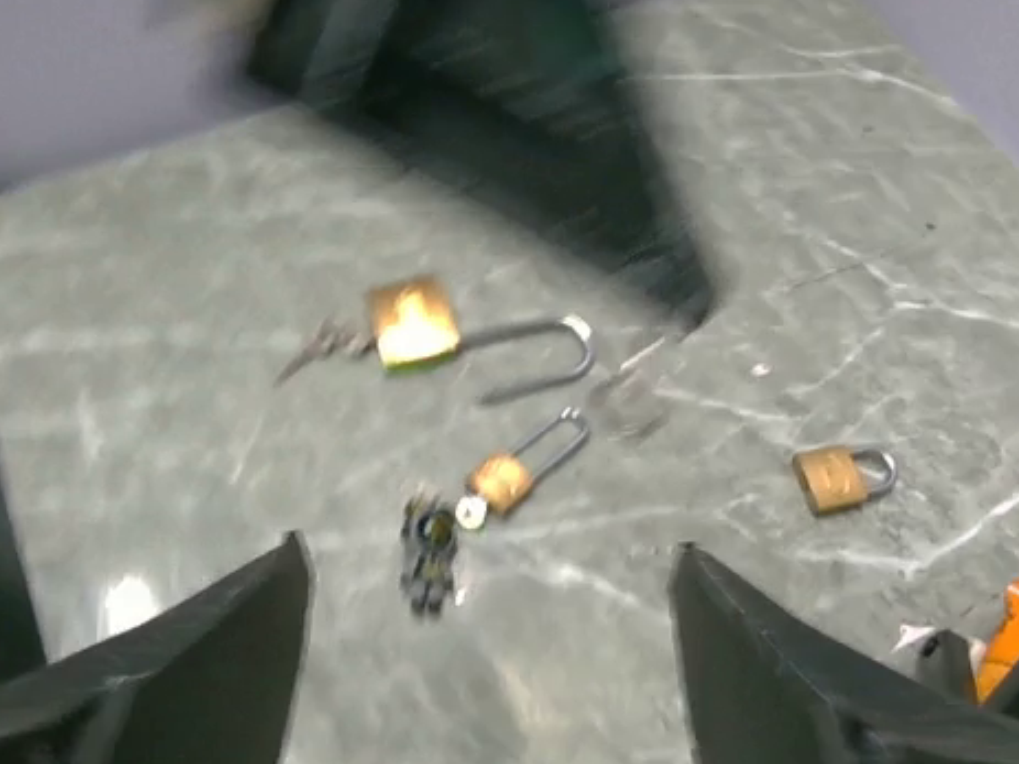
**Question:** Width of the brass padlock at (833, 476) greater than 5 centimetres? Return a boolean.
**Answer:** false

